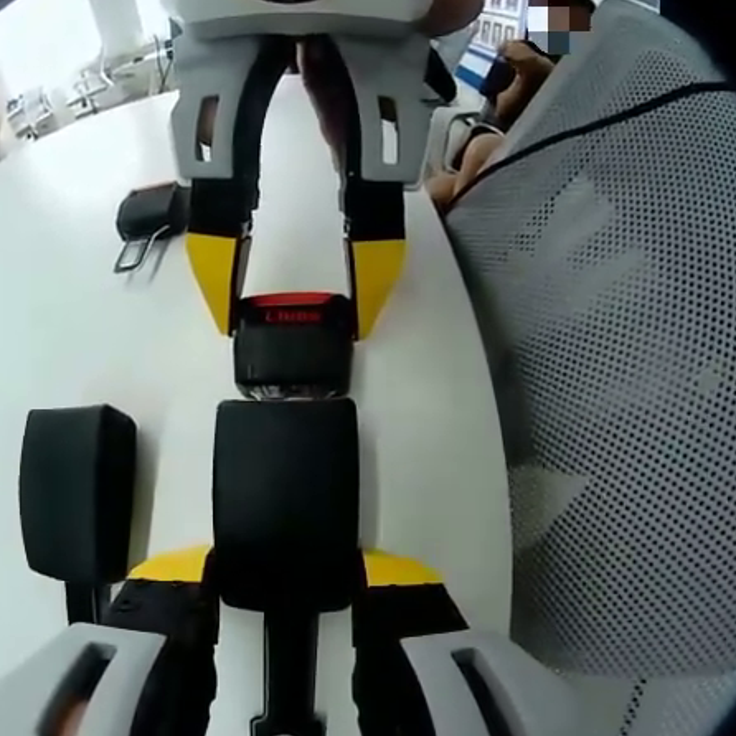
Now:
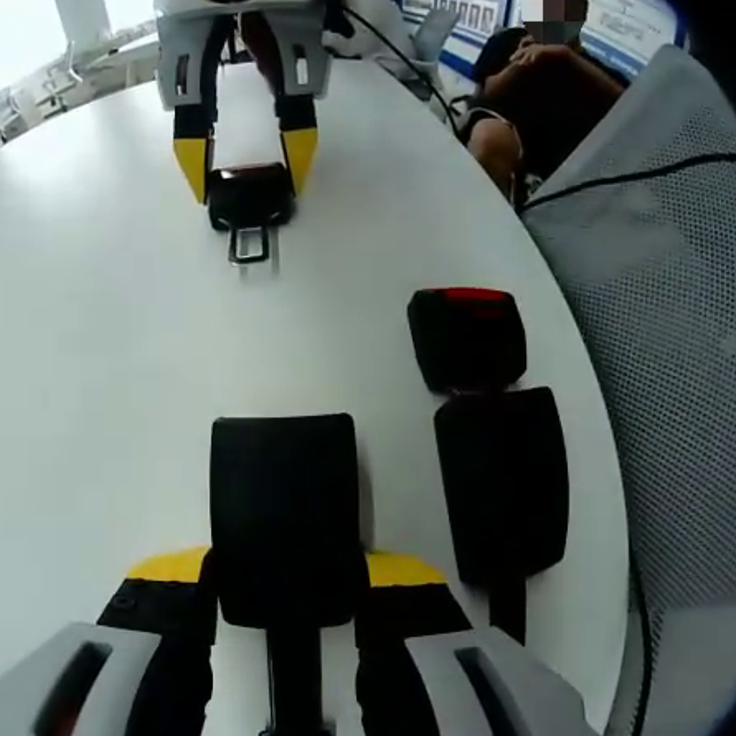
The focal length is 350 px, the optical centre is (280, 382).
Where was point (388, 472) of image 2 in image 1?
[193, 459]
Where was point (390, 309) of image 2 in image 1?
hidden
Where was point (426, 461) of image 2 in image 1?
hidden
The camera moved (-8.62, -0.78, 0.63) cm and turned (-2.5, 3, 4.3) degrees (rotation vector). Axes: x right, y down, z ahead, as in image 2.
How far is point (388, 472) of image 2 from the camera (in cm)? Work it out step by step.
In image 1: (193, 459)
Lens distortion: small
Corrected for the turn = (193, 459) rotated by (2.5, -3, -4.3) degrees = (180, 451)
Parallax in x = 180 - 388 = -208 px
Pixels from centre = 180 - 280 = -100 px
Depth = (focal length · move right - pixels from centre · move ahead) / parallax = (350 · (-8.62) - (-100) · 0.63) / (-208) = (-3017 - (-63)) / (-208) = -2954 / (-208) = 14.2 cm
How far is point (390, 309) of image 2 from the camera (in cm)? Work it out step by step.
In image 1: hidden, so can't triangulate
Estimated depth ≈ 16.9 cm
